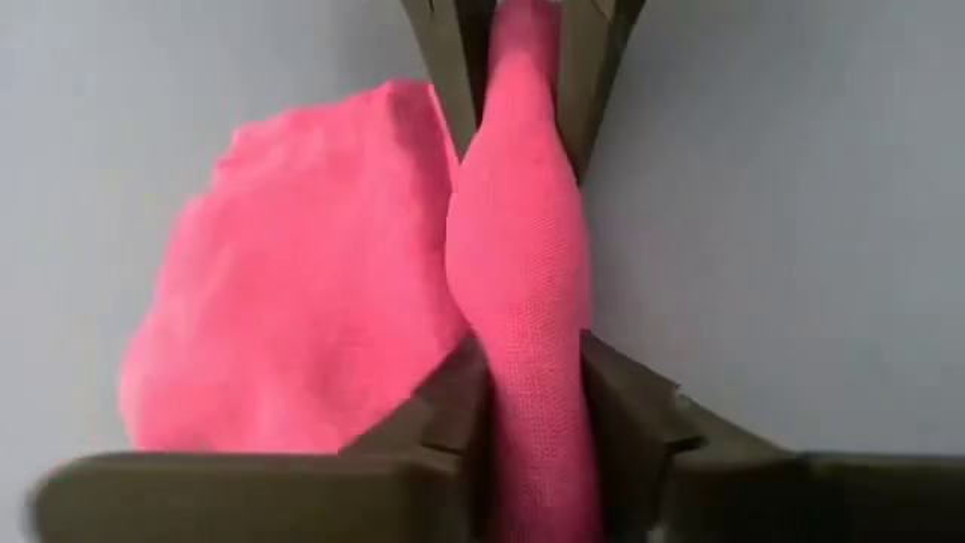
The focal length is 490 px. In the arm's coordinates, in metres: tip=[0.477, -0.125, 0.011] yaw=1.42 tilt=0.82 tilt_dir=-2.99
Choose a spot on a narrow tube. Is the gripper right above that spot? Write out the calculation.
Narrow tube: pixel (520, 257)
Spot straight below the gripper: (532, 363)
Offset right in the picture ≈ 0.004 m
Offset up in the picture ≈ 0.013 m
Picture right, in the arm's axes = (cos(yaw), sin(yaw)) = (cos(1.42), sin(1.42)) = (0.150, 0.989)
Picture up, in the arm's axes = (-sin(yaw), cos(yaw)) = (-0.989, 0.150)
Move = offset right * picture right + offset up * picture up = 0.004 * (0.150, 0.989) + 0.013 * (-0.989, 0.150) = (-0.012, 0.006) m
Goal = tip + move = (0.477, -0.125) + (-0.012, 0.006) = (0.465, -0.119) m
Distance to move = sqrt((-0.012)^2 + 0.006^2) = 0.013 m
Lined up (within 0.02 m)? 0.013 < 0.02, so yes
